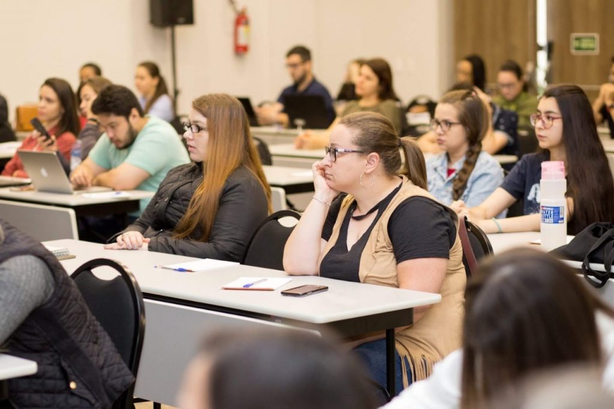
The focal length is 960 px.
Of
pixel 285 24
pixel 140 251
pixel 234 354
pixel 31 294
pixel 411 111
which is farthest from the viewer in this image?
pixel 285 24

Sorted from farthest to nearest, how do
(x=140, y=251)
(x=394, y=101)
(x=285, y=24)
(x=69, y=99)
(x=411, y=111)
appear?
1. (x=285, y=24)
2. (x=411, y=111)
3. (x=394, y=101)
4. (x=69, y=99)
5. (x=140, y=251)

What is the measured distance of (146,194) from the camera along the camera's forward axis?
5.03 m

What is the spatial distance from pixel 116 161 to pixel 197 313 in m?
2.75

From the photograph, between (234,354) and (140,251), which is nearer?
(234,354)

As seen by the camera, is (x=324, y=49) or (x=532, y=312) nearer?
(x=532, y=312)

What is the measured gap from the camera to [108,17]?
10273 millimetres

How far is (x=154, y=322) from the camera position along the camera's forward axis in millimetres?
2953

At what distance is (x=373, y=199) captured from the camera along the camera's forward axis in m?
3.02

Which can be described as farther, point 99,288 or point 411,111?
point 411,111

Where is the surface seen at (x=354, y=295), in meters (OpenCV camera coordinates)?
(0.13, 0.26, 2.68)

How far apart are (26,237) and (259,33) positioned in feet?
31.9

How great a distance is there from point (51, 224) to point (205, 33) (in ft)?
21.4

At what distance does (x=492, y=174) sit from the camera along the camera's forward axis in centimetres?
451

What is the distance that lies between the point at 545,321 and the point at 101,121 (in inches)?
174

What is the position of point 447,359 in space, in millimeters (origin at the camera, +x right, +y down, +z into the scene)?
(208, 229, 1415)

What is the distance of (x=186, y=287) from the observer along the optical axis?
9.55 ft

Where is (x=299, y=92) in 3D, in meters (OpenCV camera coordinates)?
(-0.08, -1.12, 9.60)

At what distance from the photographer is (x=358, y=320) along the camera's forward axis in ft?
8.31

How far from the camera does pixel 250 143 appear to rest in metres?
3.92

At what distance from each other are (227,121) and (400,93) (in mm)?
8120

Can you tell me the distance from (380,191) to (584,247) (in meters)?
0.74

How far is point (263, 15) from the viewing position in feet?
38.1
